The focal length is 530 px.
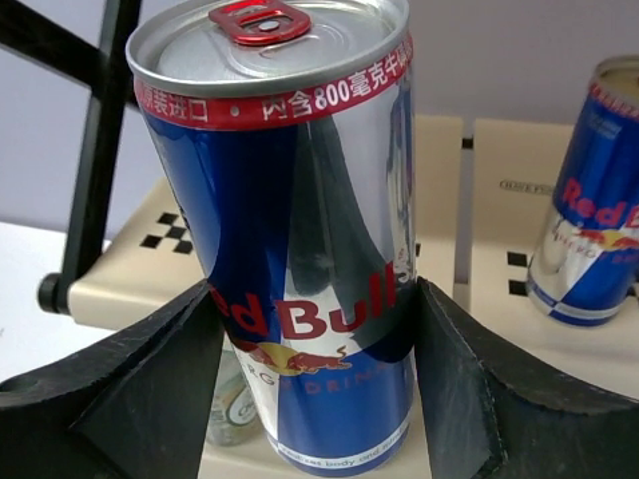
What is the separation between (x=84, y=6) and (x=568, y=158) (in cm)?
46.3

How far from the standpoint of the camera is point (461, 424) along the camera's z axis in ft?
0.293

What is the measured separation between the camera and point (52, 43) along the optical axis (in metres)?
0.303

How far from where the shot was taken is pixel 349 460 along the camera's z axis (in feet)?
0.484

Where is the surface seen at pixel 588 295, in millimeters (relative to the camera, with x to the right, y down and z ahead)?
(138, 28, 264)

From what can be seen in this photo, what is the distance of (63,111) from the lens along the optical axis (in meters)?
0.592

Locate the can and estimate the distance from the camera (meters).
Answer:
(280, 217), 0.091 meters

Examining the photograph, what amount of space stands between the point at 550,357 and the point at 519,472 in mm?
230

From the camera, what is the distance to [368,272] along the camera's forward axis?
4.18 inches

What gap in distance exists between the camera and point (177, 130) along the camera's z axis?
0.083m

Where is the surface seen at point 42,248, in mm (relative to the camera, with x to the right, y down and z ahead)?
(-368, 11, 705)

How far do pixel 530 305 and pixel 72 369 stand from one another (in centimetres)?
26.4

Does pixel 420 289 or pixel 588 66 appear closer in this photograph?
pixel 420 289

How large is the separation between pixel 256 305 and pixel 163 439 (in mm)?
30

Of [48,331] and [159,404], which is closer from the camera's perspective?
[159,404]

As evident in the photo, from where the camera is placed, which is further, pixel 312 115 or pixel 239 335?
pixel 239 335

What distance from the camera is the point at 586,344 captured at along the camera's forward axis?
0.273 m

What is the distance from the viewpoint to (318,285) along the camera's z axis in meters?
0.103
